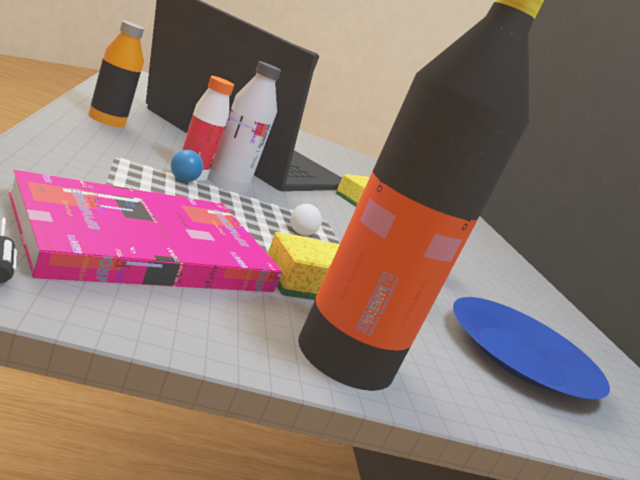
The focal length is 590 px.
Question: Distance of the bottle seen at 209,122 from the lens? (Unit: centimeters) No need to be exact. Number only.
Answer: 73

Question: distance camera the ball seen at 306,219
(Unit: centimeters) No need to be exact. Number only.
Answer: 70

Question: Give me the depth of the point at 442,3. (Unit: centimeters) No need to be exact. Number only.
Answer: 387

Question: camera to the point at 550,185 distance pls
(Unit: centimeters) No need to be exact. Number only.
Answer: 107

Question: Depth to the book seen at 134,237, please. (Unit: centimeters) No need to be exact. Number only.
Answer: 49

Question: Looking at this photo, what's the depth of the point at 456,61? (Unit: centimeters) No need to be exact. Number only.
Answer: 39

